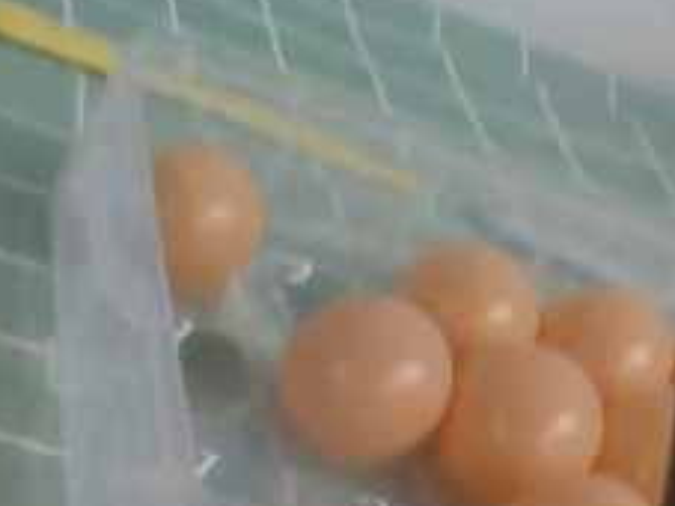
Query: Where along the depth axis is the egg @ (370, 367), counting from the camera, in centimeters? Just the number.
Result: 47.9
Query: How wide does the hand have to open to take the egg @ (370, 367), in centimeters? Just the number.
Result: 4.6
